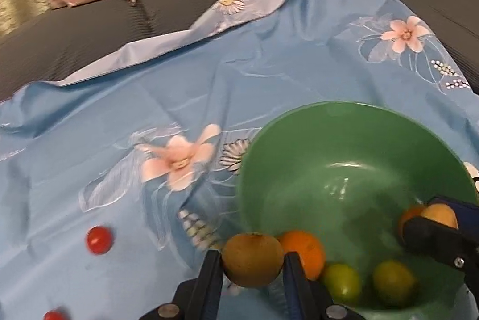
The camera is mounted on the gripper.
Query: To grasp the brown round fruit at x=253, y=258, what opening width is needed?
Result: 26 millimeters.
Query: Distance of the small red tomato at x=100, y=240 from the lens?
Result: 236 millimeters.
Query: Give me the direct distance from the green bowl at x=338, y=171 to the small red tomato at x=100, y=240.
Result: 255 millimeters.
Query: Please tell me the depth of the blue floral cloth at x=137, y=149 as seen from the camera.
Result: 287 millimeters.
